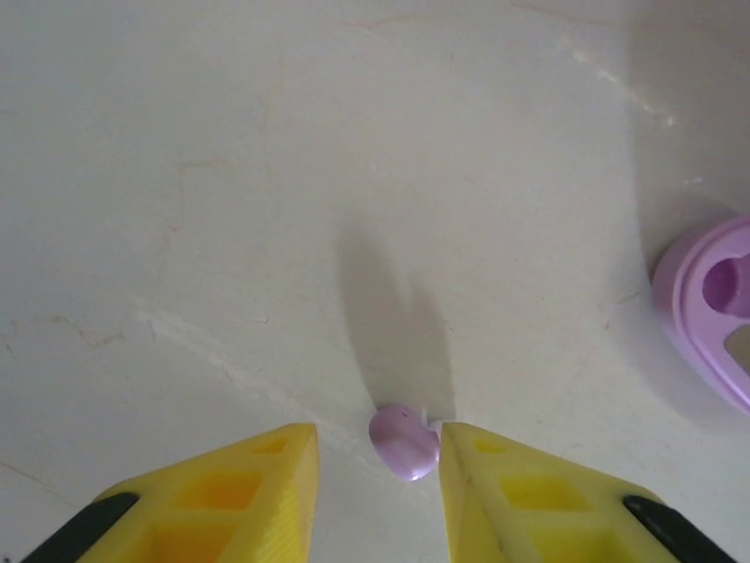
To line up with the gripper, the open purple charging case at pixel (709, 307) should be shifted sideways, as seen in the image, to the left.
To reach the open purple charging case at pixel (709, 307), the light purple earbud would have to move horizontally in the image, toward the right.
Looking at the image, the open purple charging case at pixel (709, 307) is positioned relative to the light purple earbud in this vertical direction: up.
